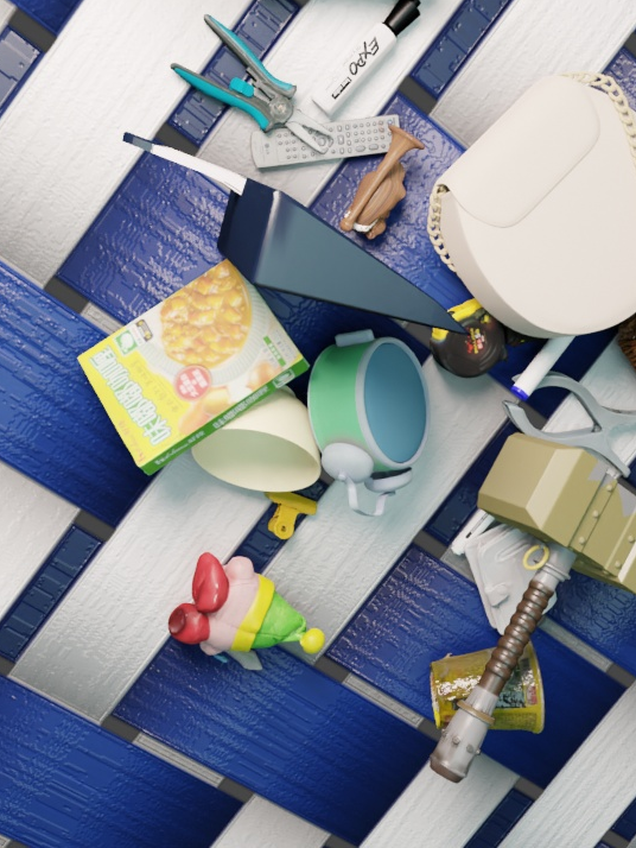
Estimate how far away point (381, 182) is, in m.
0.957
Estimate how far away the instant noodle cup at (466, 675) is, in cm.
113.6
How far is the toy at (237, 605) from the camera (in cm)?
105.2
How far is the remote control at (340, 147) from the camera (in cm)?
97.2
